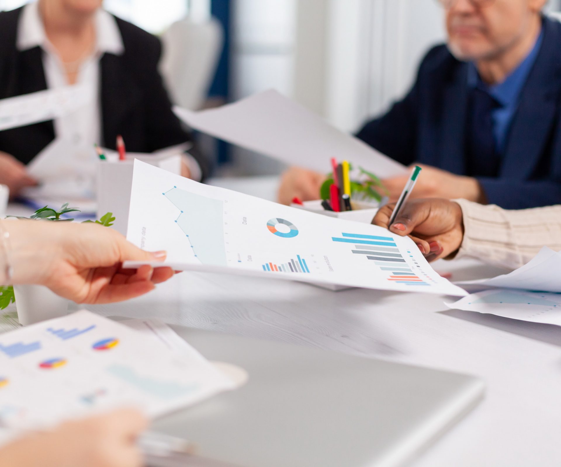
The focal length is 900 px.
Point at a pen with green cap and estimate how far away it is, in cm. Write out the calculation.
Location: (405, 193)
Endpoints: (389, 225), (418, 166)
Size in pixels = √((418 − 389)² + (225 − 166)²) = 66 px
Real size ≈ 7.1 cm
Depth = focal length × real size ÷ size in pixels = 900 × 7.1 ÷ 66 = 96.8 cm
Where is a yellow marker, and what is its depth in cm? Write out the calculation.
Location: (346, 178)
Endpoints: (345, 160), (349, 195)
Size in pixels = √((349 − 345)² + (195 − 160)²) = 35 px
Real size ≈ 4.2 cm
Depth = focal length × real size ÷ size in pixels = 900 × 4.2 ÷ 35 = 108.0 cm
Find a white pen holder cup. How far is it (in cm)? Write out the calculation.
Location: (123, 185)
Endpoints: (98, 208), (179, 155)
Size in pixels = √((179 − 98)² + (208 − 155)²) = 97 px
Real size ≈ 11.6 cm
Depth = focal length × real size ÷ size in pixels = 900 × 11.6 ÷ 97 = 107.6 cm
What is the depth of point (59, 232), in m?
0.826
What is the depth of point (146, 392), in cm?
68.9
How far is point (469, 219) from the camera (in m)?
1.028
